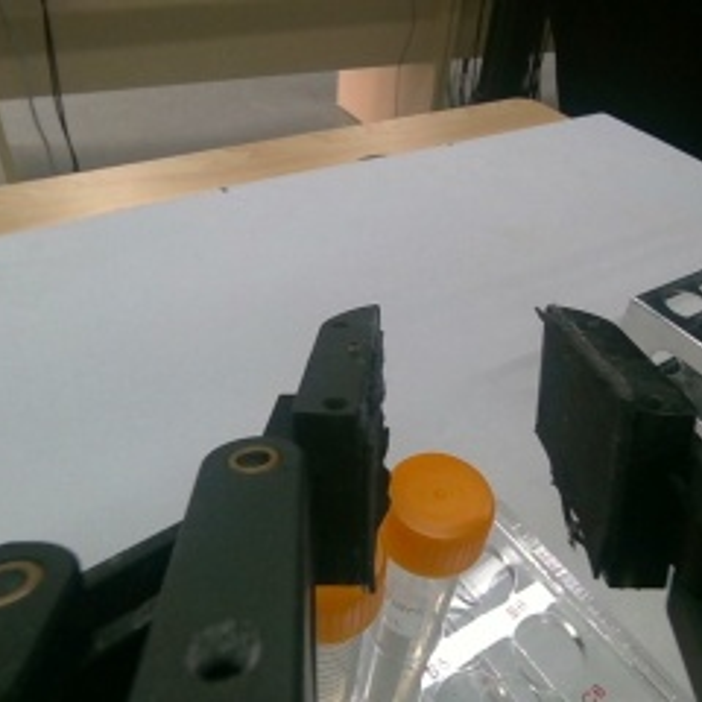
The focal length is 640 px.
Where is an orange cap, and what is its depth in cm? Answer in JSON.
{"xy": [437, 519], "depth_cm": 10.4}
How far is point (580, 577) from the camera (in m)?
0.237
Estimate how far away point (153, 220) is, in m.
0.391
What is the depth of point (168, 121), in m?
2.063
